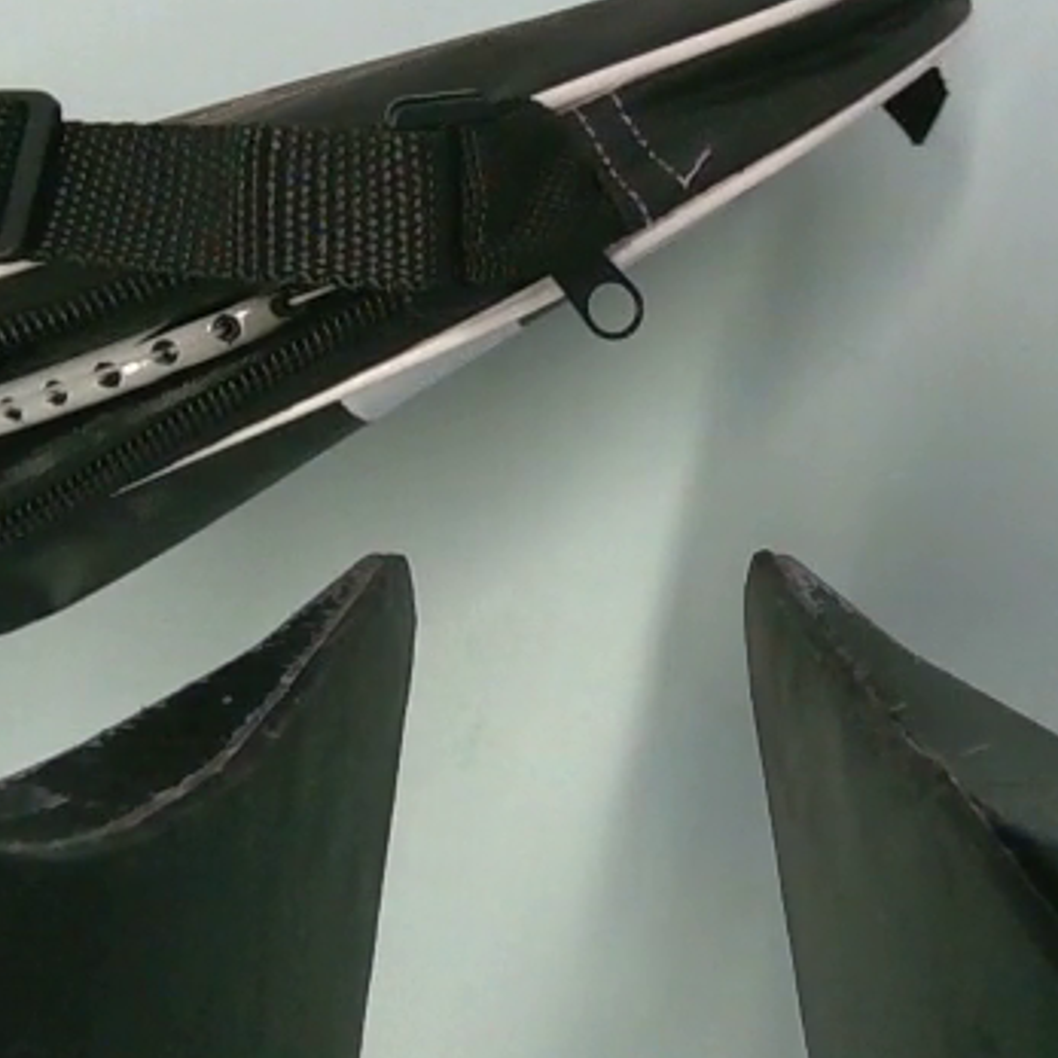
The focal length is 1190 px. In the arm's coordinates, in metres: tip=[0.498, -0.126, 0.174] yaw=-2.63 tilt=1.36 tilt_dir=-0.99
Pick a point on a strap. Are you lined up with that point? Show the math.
Strap: pixel (455, 193)
Spot straight below the gripper: (783, 776)
Offset right in the picture ~ -0.003 m
Offset up in the picture ~ 0.036 m
Picture right, in the arm's axes = (cos(yaw), sin(yaw)) = (cos(-2.63), sin(-2.63)) = (-0.872, -0.490)
Picture up, in the arm's axes = (-sin(yaw), cos(yaw)) = (0.490, -0.872)
Move = offset right * picture right + offset up * picture up = -0.003 * (-0.872, -0.490) + 0.036 * (0.490, -0.872) = (0.020, -0.030) m
New position = tip + move = (0.498, -0.126) + (0.020, -0.030) = (0.518, -0.156) m
Length of the move = sqrt(0.020**2 + (-0.030)**2) = 0.036 m
Lined up (within 0.02 m)? 0.036 >= 0.02, so no
